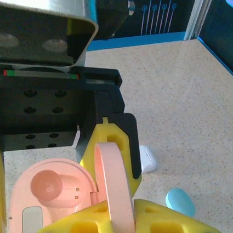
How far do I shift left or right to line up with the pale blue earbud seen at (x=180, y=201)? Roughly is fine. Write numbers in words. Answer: ten centimetres right
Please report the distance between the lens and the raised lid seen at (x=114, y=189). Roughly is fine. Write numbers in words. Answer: seven centimetres
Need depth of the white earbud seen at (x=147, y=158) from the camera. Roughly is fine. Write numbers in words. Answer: forty-four centimetres
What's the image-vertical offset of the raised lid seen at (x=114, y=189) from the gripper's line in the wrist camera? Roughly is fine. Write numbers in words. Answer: two centimetres up
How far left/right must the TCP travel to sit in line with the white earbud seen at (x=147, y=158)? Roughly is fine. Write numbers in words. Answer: five centimetres right
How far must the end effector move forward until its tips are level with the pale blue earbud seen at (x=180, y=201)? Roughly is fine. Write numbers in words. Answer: twenty-two centimetres
